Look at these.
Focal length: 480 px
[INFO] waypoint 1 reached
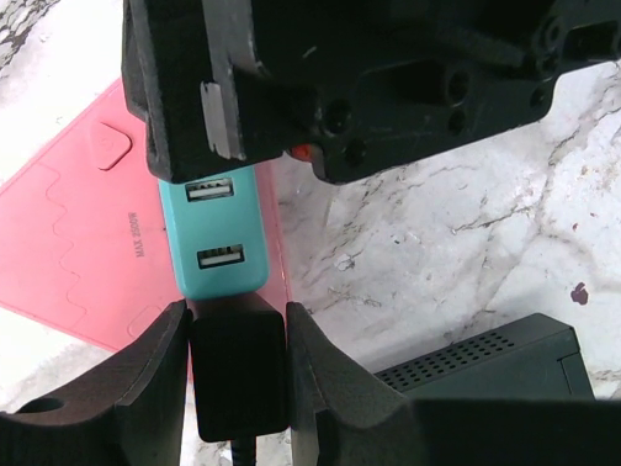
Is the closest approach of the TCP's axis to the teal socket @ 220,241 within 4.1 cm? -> yes
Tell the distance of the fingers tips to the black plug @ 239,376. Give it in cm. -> About 2.4 cm.
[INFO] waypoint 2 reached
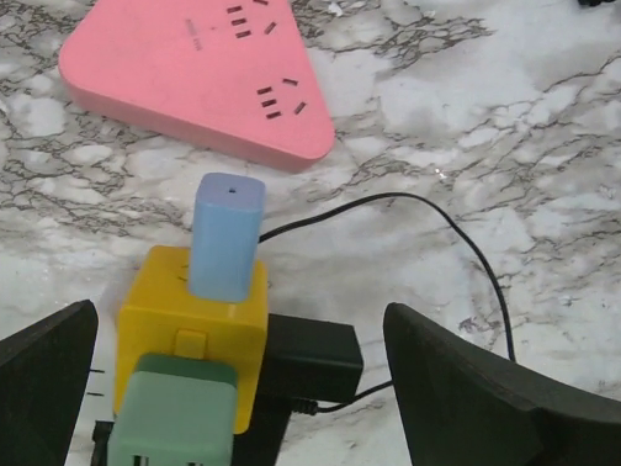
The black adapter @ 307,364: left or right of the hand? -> That's right.
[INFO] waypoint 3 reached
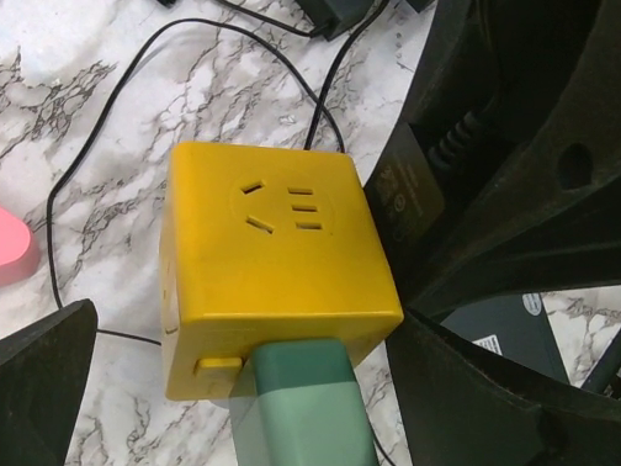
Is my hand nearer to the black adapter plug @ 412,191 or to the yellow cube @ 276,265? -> Closer one's the yellow cube.
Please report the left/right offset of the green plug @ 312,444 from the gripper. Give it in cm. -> Around 1.8 cm right.
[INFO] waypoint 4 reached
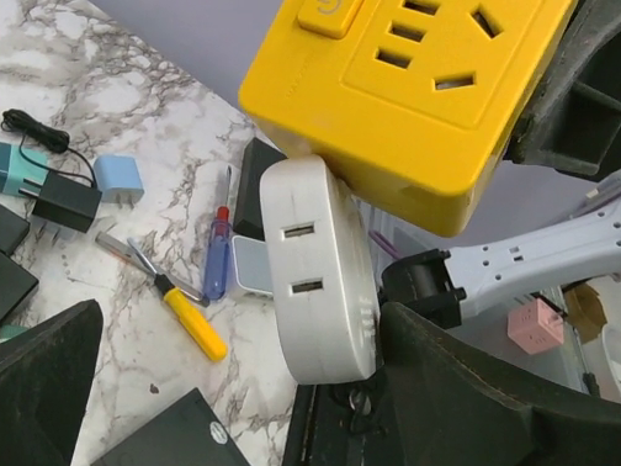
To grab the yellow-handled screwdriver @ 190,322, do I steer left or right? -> It's left for the yellow-handled screwdriver @ 190,322.
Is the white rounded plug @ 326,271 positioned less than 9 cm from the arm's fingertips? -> yes
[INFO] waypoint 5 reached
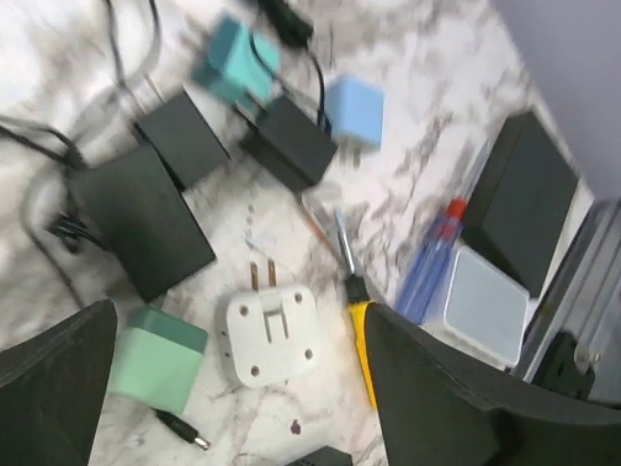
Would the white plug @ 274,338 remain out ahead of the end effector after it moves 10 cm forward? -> no
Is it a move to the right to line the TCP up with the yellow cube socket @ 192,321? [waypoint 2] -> no
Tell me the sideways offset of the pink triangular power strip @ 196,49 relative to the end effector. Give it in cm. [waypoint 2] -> That's 2.4 cm left.
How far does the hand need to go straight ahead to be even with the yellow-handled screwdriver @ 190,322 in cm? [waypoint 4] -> The yellow-handled screwdriver @ 190,322: 16.4 cm.
